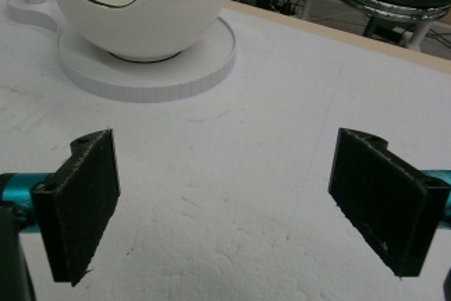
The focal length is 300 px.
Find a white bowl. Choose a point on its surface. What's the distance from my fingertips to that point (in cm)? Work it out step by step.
Where the fingertips would meet: at (224, 181), depth ≈ 11.2 cm
White bowl: at (139, 24), depth ≈ 20.6 cm
Ahead = object depth - fingertip depth = 20.6 - 11.2 = 9.4 cm
Right of the fingertips ≈ -5.0 cm
Down from the fingertips ≈ -10.2 cm
Total distance = sqrt(ahead^2 + right^2 + down^2) = sqrt(9.4^2 + (-5.0)^2 + (-10.2)^2) = 14.7 cm
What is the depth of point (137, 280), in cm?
15.2
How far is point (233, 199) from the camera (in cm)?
18.7
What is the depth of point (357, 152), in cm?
9.5
